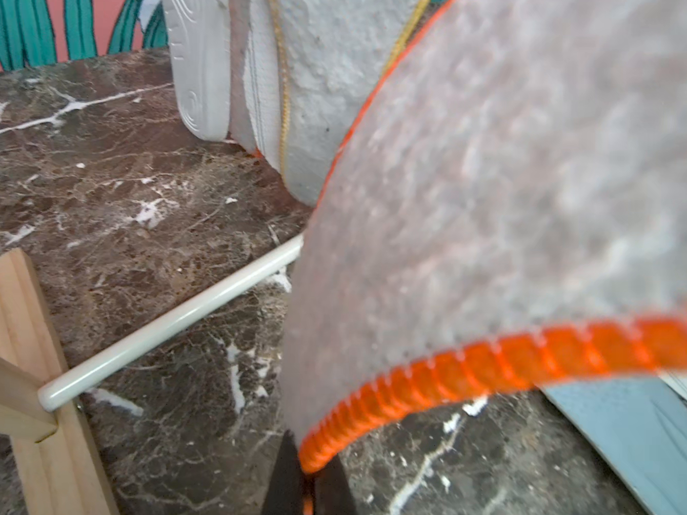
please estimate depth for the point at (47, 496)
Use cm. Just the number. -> 15.0
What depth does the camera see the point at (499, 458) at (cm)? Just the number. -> 20.6
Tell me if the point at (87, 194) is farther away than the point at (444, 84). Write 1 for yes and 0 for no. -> 1
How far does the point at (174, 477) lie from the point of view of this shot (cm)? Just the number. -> 17.3
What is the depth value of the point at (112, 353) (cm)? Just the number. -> 17.8
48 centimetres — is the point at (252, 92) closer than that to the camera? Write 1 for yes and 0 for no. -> 1
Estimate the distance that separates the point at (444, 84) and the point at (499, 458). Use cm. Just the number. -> 21.3
